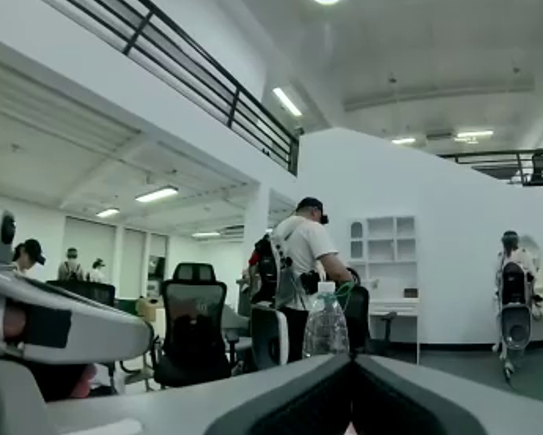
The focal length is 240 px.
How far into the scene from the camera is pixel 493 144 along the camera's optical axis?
480.9 cm

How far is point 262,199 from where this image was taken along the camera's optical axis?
125.36 inches

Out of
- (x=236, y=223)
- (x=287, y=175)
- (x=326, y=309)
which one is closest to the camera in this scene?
(x=326, y=309)

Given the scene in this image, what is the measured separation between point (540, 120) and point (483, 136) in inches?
68.80

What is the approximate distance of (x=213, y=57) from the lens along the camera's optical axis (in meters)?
2.717

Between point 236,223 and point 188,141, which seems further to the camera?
point 236,223

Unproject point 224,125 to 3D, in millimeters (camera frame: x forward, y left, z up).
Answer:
(2709, 552, 1015)

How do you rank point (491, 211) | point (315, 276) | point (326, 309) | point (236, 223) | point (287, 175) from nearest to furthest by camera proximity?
point (326, 309)
point (315, 276)
point (491, 211)
point (287, 175)
point (236, 223)

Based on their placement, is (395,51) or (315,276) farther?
(395,51)

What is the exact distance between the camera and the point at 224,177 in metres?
3.670

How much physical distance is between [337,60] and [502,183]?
422.2cm

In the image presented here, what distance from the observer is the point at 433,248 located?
7.831 feet

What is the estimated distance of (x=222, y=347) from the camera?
1664 millimetres

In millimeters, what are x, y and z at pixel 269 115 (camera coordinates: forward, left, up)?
(3645, 75, 1549)

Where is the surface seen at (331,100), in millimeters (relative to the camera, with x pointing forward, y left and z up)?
(5242, -1257, 2781)

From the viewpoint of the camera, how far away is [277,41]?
11.675 feet

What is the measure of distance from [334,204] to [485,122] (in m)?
5.696

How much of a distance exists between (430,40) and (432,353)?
18.283 ft

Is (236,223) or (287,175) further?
(236,223)

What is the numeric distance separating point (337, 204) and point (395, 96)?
12.921ft

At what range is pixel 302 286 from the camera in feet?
4.177

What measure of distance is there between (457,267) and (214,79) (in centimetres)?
367.5

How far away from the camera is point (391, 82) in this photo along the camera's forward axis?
4539mm
